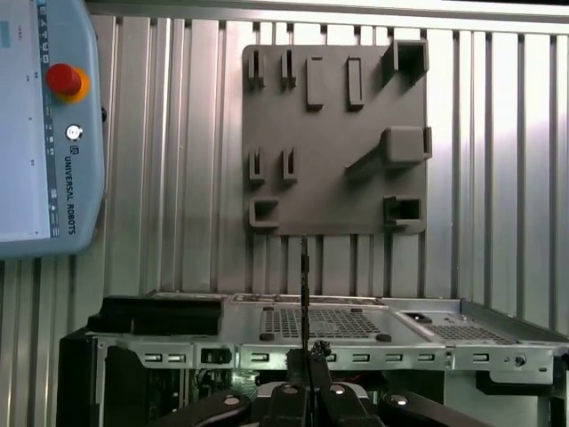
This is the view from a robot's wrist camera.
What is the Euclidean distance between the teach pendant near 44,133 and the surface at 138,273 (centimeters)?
Roughly 17.4 cm.
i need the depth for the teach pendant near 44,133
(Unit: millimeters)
Roughly 360 mm.
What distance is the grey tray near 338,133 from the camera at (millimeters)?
Roughly 399 mm.
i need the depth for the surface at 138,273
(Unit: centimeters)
Roughly 39.5 cm.
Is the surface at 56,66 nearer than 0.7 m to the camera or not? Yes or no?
Yes.
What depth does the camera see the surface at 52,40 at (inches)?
Roughly 14.1 in.
